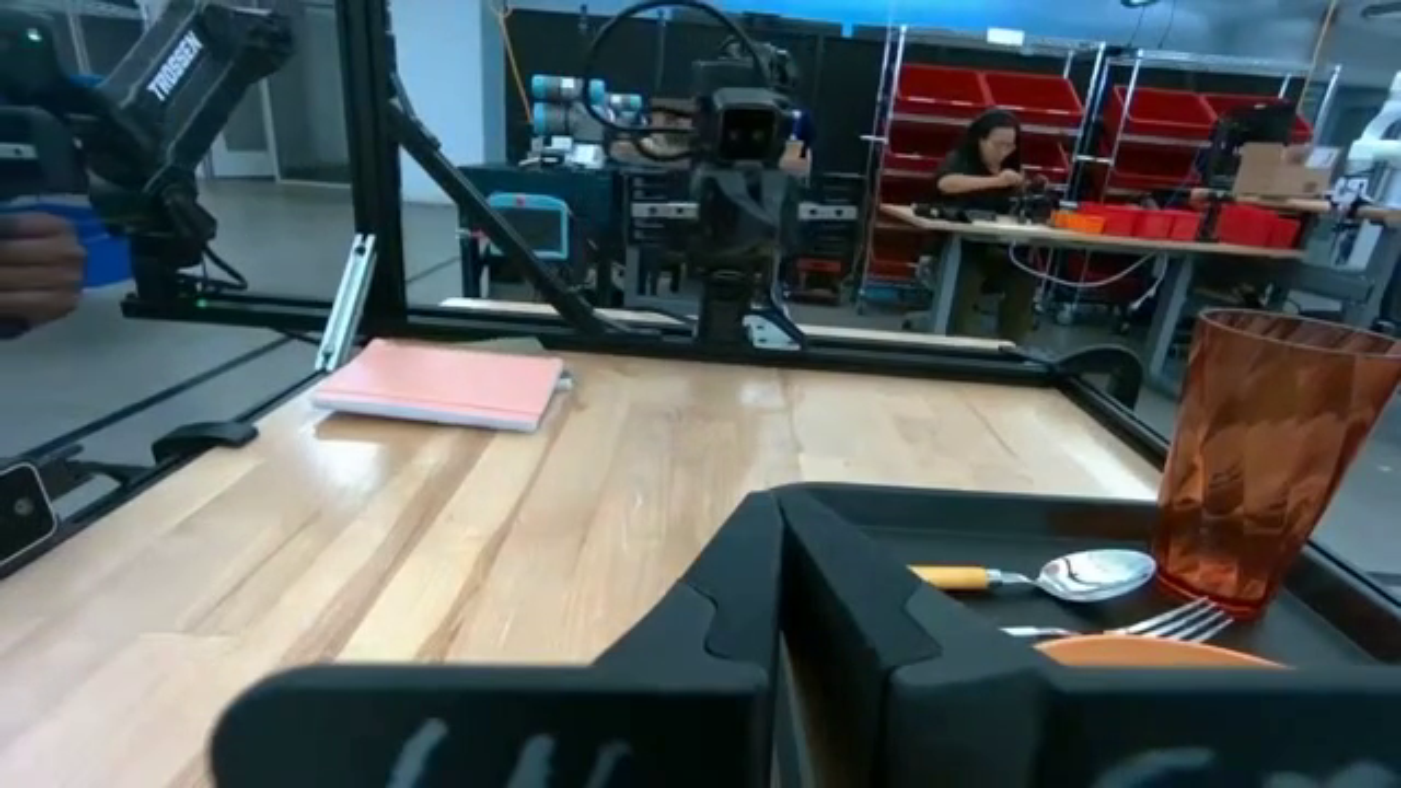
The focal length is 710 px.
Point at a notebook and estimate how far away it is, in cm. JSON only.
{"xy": [441, 384], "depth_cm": 58.8}
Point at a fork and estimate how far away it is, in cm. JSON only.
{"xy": [1194, 622], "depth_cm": 37.8}
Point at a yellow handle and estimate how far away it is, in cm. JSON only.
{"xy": [966, 576], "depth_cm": 39.0}
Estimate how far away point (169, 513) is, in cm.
41.1
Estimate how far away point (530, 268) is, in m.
0.721
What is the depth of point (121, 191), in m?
0.646
